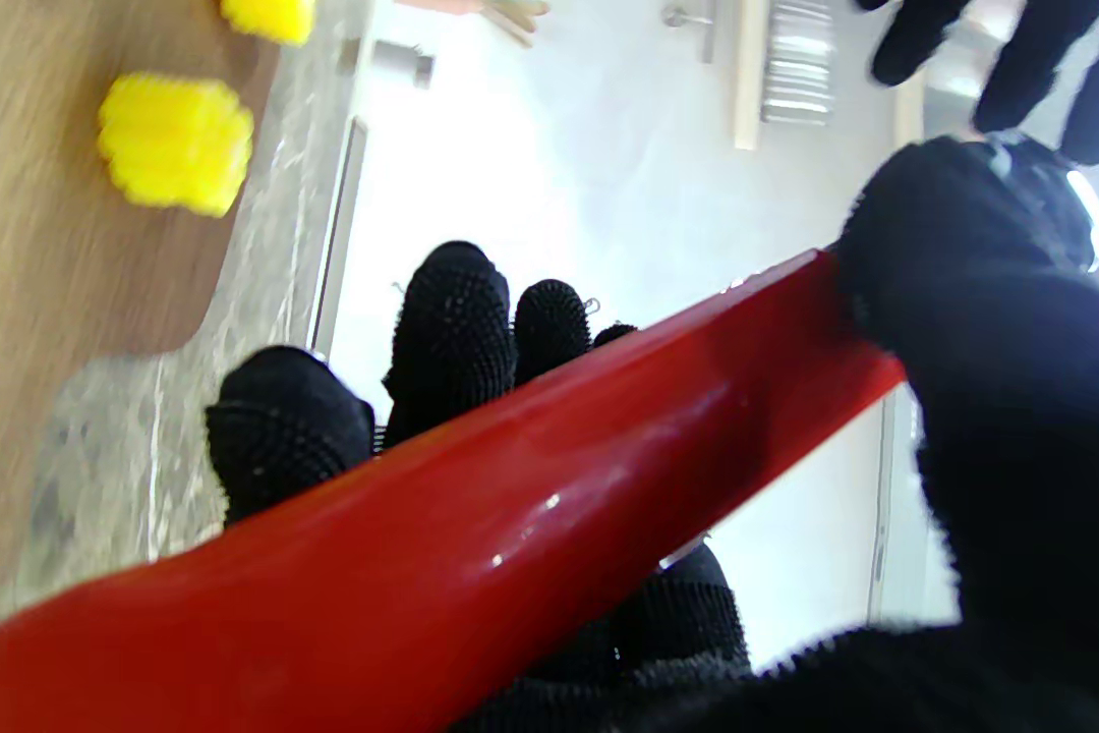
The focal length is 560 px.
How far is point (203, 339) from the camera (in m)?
0.311
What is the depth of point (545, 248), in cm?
65.5
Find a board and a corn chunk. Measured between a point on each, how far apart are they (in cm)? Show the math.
Board: pixel (17, 255), depth: about 16.2 cm
Corn chunk: pixel (175, 143), depth: about 19.8 cm
Difference across the image: about 5.2 cm
Depth difference = 19.8 - 16.2 = 3.6 cm
Distance = sqrt(difference across the image^2 + depth difference^2) = sqrt(5.2^2 + 3.6^2) = 6.3 cm
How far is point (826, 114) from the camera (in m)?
0.725
